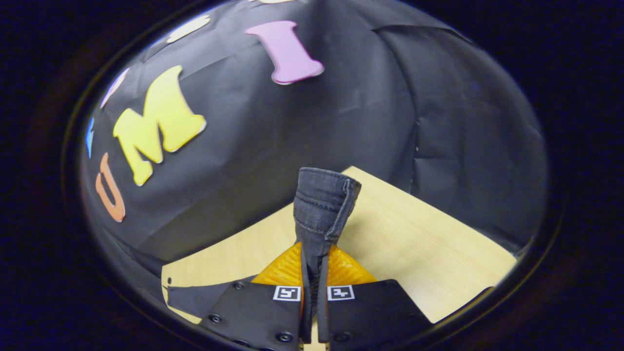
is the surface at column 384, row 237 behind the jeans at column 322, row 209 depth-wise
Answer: yes
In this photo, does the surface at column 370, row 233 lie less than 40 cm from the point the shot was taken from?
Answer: yes
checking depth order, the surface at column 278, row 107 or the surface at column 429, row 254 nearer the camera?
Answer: the surface at column 429, row 254
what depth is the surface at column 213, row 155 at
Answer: roughly 32.8 cm
